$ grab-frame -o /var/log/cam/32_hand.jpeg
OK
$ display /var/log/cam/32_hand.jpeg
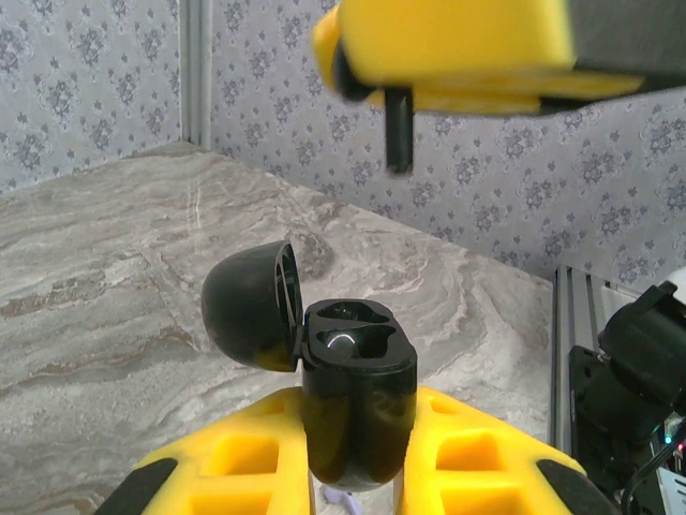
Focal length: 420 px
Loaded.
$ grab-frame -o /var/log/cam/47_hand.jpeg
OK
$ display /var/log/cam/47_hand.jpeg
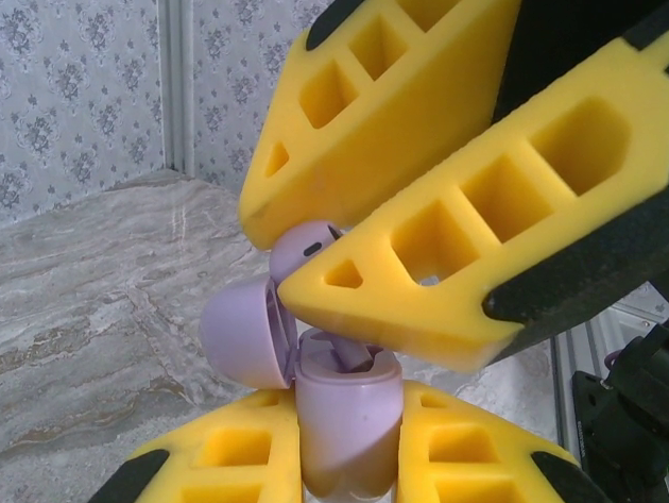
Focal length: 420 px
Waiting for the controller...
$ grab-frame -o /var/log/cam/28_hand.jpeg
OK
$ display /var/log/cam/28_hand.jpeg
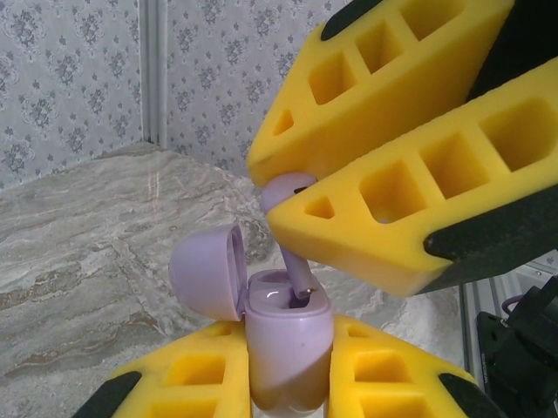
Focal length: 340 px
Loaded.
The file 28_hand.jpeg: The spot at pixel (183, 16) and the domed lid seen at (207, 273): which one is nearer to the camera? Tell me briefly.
Pretty sure it's the domed lid seen at (207, 273).

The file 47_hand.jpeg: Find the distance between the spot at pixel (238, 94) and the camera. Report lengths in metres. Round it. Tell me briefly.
Around 0.76 metres.

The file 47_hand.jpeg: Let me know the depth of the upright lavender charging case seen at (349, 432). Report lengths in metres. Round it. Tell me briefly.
Somewhere near 0.07 metres.

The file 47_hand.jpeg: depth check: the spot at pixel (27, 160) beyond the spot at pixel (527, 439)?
yep

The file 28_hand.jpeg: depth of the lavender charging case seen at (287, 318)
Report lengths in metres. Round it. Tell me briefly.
0.07 metres from the camera.

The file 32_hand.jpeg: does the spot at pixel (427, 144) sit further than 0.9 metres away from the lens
nope

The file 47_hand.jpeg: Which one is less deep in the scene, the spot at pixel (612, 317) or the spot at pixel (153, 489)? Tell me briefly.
The spot at pixel (153, 489).

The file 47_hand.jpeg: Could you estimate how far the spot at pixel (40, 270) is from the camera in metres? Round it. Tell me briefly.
It's 0.49 metres away.

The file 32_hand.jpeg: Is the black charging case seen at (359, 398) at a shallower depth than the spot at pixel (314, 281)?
yep

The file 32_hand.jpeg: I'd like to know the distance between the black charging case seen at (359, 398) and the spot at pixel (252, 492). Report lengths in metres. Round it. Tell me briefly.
Roughly 0.02 metres.

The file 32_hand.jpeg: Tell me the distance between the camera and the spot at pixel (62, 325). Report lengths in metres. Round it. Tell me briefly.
0.39 metres, roughly.

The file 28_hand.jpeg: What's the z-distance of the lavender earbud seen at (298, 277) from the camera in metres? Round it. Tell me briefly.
Approximately 0.08 metres.

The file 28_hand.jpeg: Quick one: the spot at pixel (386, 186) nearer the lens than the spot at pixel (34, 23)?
yep

